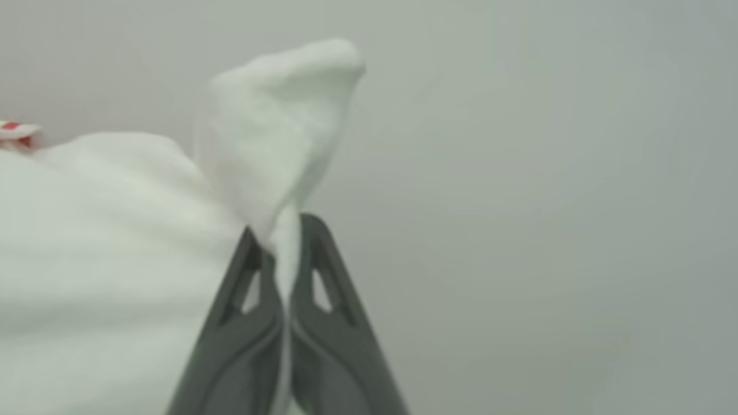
estimated depth of point (58, 55)	27.5 centimeters.
excess range of point (409, 307) relative to point (169, 38)	5.8 centimeters.
point (436, 240) camera range	31.8 centimeters.
